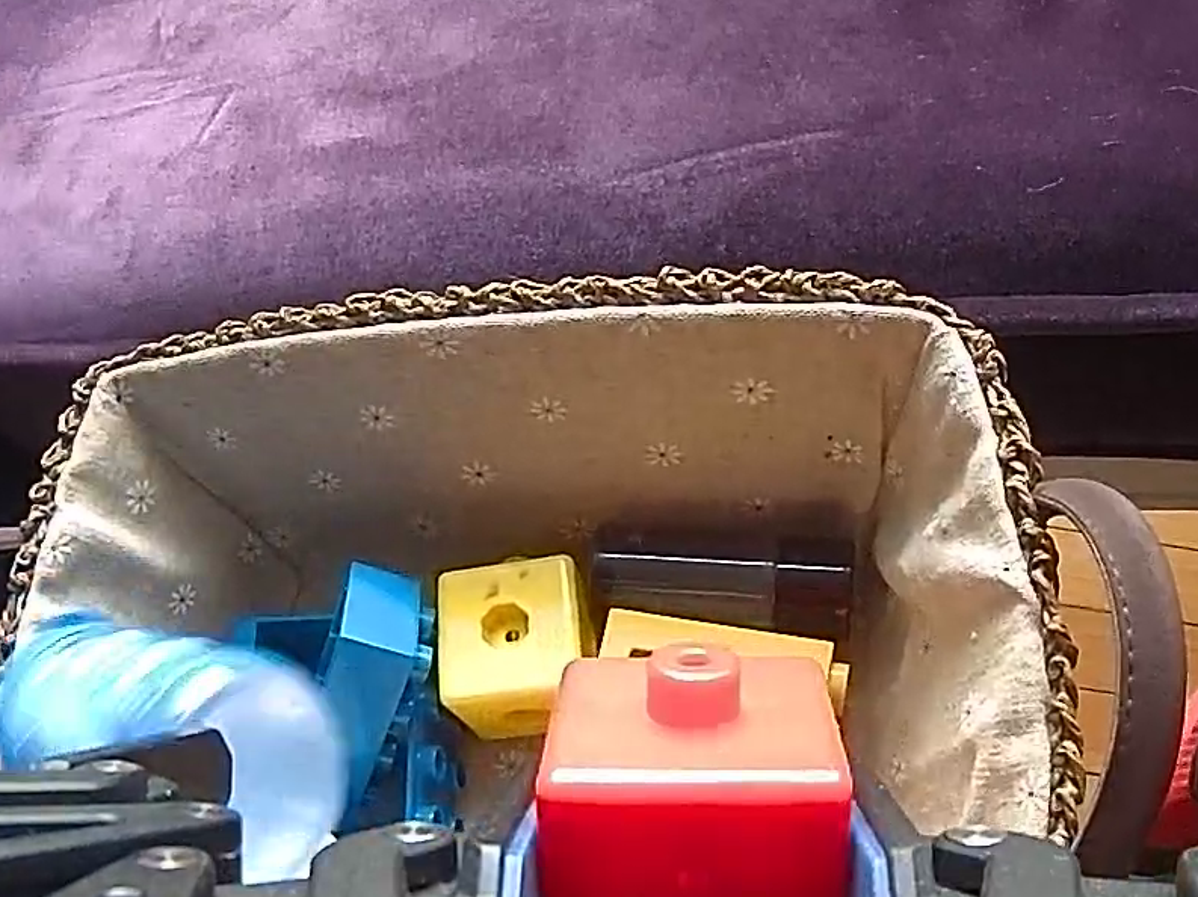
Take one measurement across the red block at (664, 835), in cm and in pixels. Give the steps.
Physical size: about 3.1 cm
Opposite edges: (537, 836), (850, 834)
Size in pixels = sqrt((850 - 537)^2 + (836 - 834)^2) = 313 px
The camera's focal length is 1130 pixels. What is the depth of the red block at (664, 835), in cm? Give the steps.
Depth = focal length * physical size / size in pixels = 1130 * 3.1 / 313 = 11.2 cm
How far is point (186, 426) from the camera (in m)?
0.276
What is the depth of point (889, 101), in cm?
27.1
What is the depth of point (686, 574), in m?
0.289
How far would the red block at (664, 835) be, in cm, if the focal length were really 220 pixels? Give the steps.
Depth = focal length * physical size / size in pixels = 220 * 3.1 / 313 = 2.2 cm
